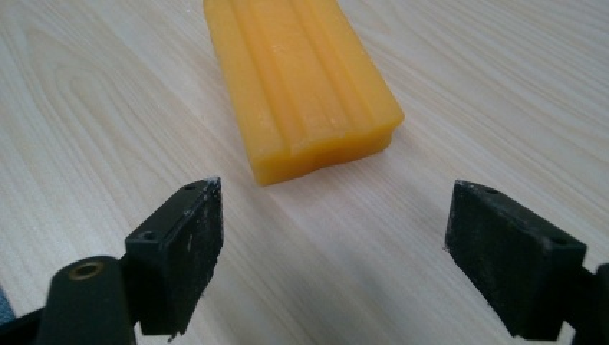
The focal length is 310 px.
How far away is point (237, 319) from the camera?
0.416 ft

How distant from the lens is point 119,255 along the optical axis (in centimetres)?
13.4

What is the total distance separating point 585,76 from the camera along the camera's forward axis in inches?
7.78

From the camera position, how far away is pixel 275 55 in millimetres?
151

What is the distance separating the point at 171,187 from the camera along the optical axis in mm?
150

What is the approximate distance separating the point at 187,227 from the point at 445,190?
5.14 inches

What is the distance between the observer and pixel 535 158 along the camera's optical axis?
0.169m

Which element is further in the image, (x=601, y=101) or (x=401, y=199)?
(x=601, y=101)

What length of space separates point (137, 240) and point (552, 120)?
21.9 cm

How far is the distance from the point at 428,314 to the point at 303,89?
0.366 feet

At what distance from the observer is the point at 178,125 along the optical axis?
0.166m

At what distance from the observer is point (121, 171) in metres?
0.153

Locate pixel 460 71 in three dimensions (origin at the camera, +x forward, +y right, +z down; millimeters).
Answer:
(194, 98, -63)

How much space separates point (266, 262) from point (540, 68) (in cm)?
20.8

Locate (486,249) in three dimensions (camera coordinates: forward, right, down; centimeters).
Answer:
(8.0, 4.7, 2.0)

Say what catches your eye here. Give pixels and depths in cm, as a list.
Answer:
- block (302, 79): 14.5 cm

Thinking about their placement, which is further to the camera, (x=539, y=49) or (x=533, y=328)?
(x=539, y=49)

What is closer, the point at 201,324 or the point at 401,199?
the point at 201,324
